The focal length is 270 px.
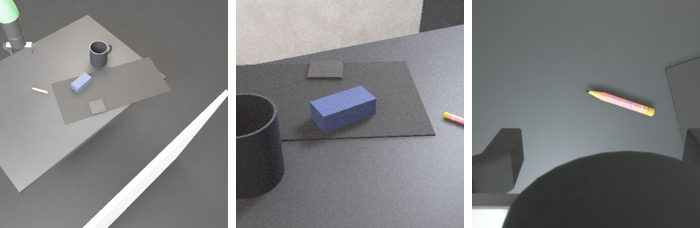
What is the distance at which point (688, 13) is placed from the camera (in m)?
0.28

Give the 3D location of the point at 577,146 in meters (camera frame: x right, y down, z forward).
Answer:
(-0.011, 0.041, 0.343)

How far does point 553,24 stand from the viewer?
0.925 ft

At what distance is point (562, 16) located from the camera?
11.00 inches

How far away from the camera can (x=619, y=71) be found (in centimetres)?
30.5

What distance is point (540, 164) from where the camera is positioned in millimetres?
354

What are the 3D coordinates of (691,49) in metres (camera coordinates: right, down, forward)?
(0.117, -0.072, 0.296)

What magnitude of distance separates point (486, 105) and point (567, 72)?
0.348ft

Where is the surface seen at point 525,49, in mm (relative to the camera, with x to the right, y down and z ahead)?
(-67, -72, 292)

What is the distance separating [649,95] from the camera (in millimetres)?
318

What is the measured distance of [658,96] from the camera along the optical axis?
1.045 ft

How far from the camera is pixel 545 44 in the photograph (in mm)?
290

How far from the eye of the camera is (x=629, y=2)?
275 millimetres
